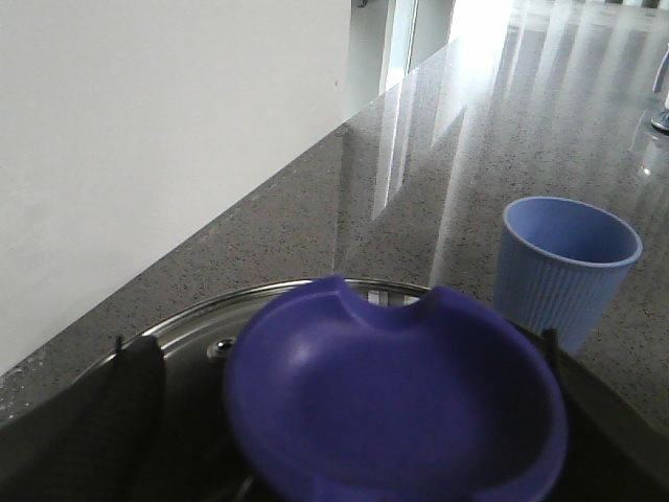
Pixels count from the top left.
Is the knob at (397, 402) more in the foreground than pixel (538, 134)?
A: No
B: Yes
B

What's the front-to-back distance from pixel (512, 482) to pixel (369, 317), relative to the camera?
0.026 meters

Determine whether pixel (51, 270) is located at a distance greater than 0.2 meters from the camera.
A: Yes
B: No
A

Which would the camera see as farther away: pixel (142, 380) or pixel (350, 161)?
A: pixel (350, 161)
B: pixel (142, 380)
A

Is pixel (561, 476) in excess of 0.048 meters from the lens?
A: No
B: Yes
B

If you measured straight from pixel (142, 380) to the knob at (397, 402) with a ruler, what would you get?
A: 0.093 meters
B: 0.046 meters
B

